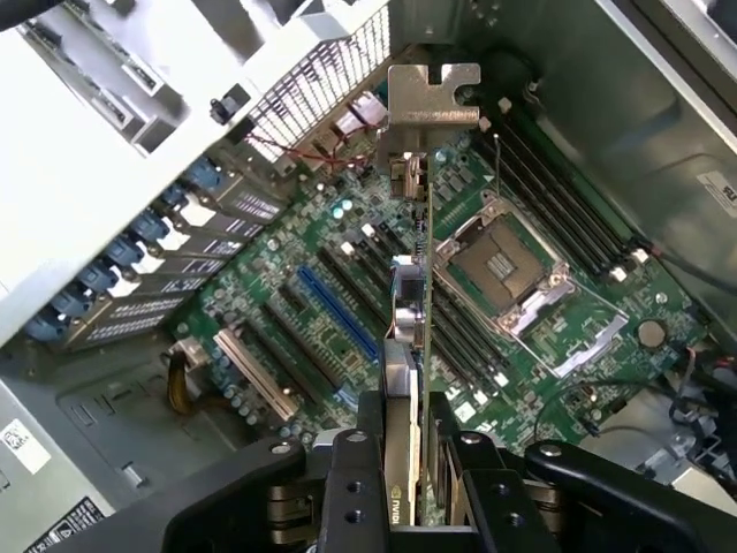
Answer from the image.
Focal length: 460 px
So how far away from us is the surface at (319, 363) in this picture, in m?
0.351 m from the camera.
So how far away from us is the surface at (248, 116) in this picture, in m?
0.212 m from the camera.
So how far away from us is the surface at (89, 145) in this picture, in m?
0.380 m from the camera.
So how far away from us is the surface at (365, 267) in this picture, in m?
0.347 m from the camera.
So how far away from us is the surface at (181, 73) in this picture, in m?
0.372 m from the camera.
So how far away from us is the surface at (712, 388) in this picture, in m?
0.337 m from the camera.
